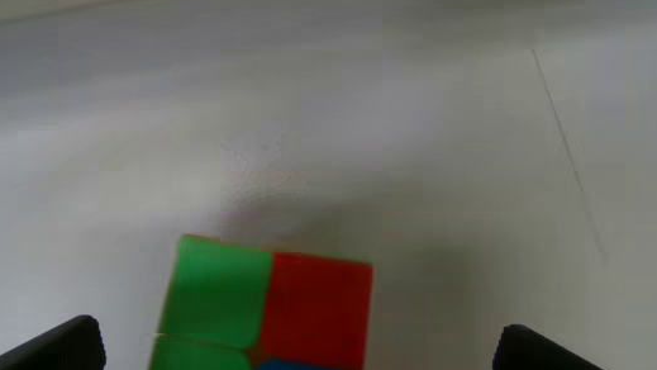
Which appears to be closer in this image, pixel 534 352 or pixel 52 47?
pixel 534 352

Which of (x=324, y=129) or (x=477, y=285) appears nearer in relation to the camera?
(x=477, y=285)

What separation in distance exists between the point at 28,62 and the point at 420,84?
18.0 cm

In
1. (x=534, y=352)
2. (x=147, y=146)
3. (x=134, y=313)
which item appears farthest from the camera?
(x=147, y=146)

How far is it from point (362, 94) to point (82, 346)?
0.135 metres

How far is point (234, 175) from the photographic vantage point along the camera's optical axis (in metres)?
0.164

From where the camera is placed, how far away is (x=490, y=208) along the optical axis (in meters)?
0.159

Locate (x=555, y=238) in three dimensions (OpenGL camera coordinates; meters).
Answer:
(0.081, -0.020, -0.154)

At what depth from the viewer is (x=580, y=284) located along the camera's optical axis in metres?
0.149

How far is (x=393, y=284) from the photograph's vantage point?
0.150m

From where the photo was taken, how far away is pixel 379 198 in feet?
0.528

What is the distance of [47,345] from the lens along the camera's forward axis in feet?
0.249

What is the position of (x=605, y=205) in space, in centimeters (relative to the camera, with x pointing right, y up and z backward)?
(10.2, -0.8, -15.9)

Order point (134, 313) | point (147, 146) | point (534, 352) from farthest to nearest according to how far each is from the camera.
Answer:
point (147, 146)
point (134, 313)
point (534, 352)

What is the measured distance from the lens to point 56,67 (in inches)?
7.26

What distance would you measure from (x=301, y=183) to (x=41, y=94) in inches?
5.02

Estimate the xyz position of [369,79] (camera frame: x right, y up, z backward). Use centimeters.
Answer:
(1.7, 4.5, -17.9)

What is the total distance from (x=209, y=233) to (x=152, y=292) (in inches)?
1.17

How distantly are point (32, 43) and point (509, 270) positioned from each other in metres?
0.232

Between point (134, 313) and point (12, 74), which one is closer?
point (134, 313)

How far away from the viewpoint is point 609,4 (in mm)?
191

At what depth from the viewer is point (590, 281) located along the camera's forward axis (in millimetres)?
149

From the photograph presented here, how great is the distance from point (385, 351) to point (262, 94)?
0.369 ft
